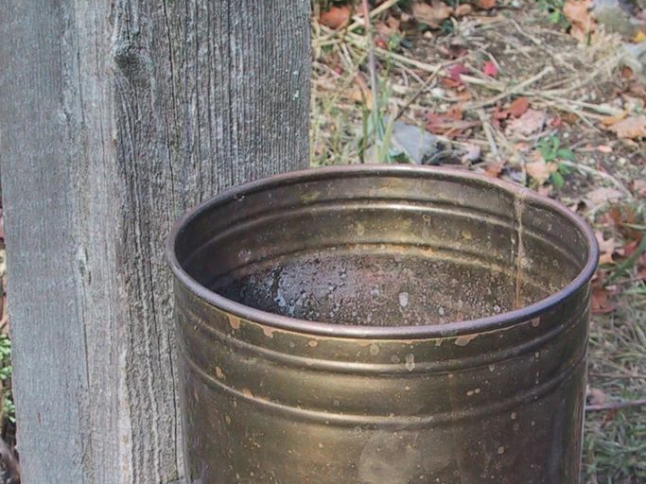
### How far from the camera would you say the brass bucket at (x=381, y=406) is (meters)?
approx. 0.999 m

### How far into the scene is the bucket rim at (x=386, y=330), counting from the camera (meters)?
approx. 0.978 m

### I need the length of the bucket rim at (x=386, y=330). In meters, please.
approx. 0.222 m

